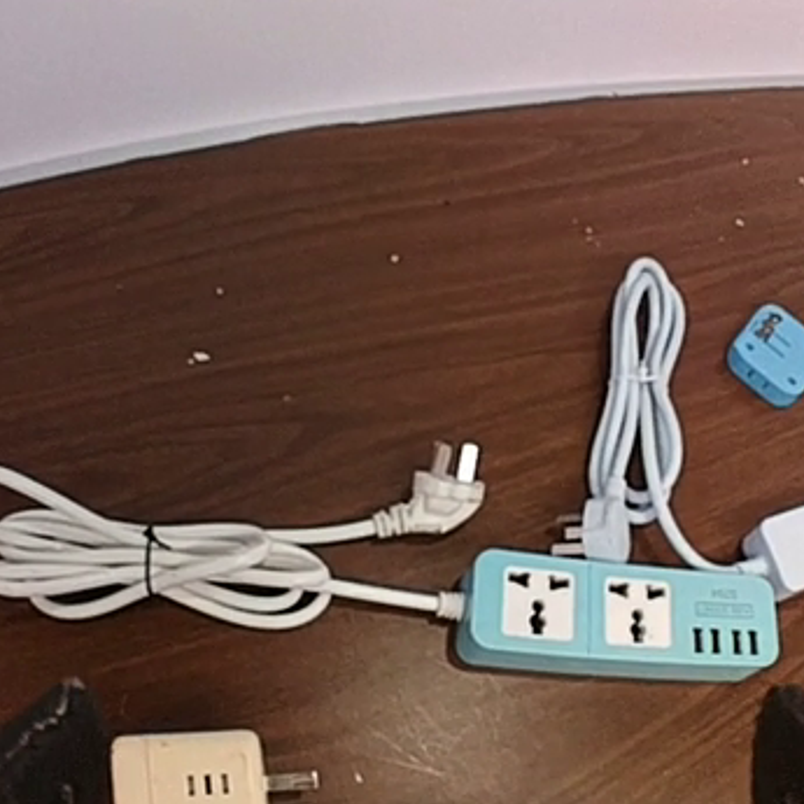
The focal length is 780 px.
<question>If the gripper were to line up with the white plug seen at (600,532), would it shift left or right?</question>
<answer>right</answer>
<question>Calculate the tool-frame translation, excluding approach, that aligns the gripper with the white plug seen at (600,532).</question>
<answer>8.2 cm right, then 14.9 cm down</answer>
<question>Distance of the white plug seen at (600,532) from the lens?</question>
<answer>36.2 cm</answer>
